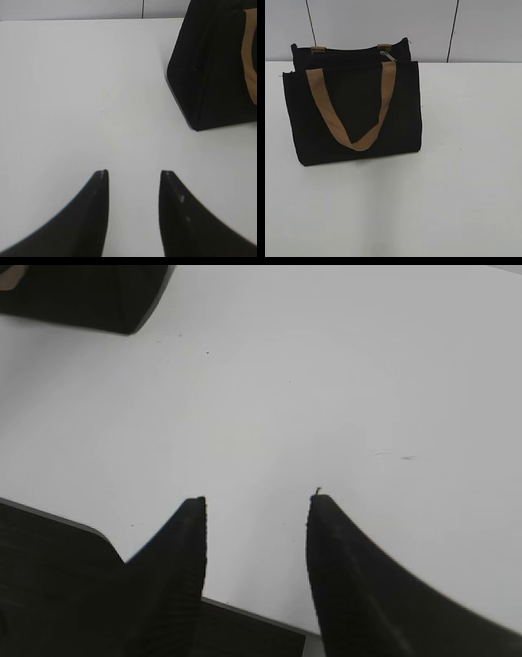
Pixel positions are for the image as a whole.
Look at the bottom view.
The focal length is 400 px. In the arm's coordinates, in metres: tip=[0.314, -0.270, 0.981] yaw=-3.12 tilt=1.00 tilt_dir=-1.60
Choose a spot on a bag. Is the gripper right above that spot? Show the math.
Bag: pixel (90, 298)
Where the gripper would land: (232, 633)
Error right in the picture ≈ -0.154 m
Error up in the picture ≈ 0.312 m
Picture right, in the arm's axes = (cos(yaw), sin(yaw)) = (cos(-3.12), sin(-3.12)) = (-1.000, -0.022)
Picture up, in the arm's axes = (-sin(yaw), cos(yaw)) = (0.022, -1.000)
Move = error right × picture right + error up × picture up = -0.154 × (-1.000, -0.022) + 0.312 × (0.022, -1.000) = (0.161, -0.309) m
Target = tip + move = (0.314, -0.270) + (0.161, -0.309) = (0.475, -0.579) m
Distance to move = √(0.161² + (-0.309)²) = 0.348 m
Lined up (within 0.02 m)? 0.348 ≥ 0.02, so no
